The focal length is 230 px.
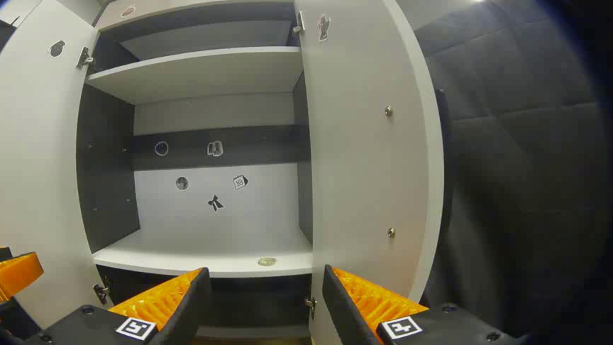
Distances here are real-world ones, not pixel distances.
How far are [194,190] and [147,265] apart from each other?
1.008ft

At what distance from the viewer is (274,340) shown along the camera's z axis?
0.351m

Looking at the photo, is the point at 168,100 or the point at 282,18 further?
the point at 168,100

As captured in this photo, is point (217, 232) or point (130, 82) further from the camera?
point (217, 232)

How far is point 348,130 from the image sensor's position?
0.755 ft

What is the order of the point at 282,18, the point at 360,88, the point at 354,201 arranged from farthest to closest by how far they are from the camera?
the point at 282,18 > the point at 354,201 > the point at 360,88

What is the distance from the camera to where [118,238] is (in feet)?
1.327

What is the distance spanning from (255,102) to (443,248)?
97.7cm

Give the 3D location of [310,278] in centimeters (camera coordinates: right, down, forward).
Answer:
(1.5, 22.0, 37.6)

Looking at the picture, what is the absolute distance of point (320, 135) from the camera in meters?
0.320

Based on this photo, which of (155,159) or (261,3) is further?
(155,159)

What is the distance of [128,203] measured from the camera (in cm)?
48.1

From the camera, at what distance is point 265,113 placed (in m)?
0.619

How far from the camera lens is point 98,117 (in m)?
0.344

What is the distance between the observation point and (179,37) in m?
0.434

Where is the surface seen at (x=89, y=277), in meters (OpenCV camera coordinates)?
(-0.422, 0.249, 0.243)

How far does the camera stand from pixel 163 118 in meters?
0.551

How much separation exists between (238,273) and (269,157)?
0.380 m

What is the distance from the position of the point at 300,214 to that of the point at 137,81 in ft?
1.864

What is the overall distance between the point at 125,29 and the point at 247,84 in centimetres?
38.2

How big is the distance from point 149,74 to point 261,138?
14.14 inches

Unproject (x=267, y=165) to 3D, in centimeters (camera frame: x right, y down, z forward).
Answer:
(-10.7, -2.4, 62.4)

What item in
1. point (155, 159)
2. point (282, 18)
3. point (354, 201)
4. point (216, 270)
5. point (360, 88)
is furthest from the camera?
point (155, 159)
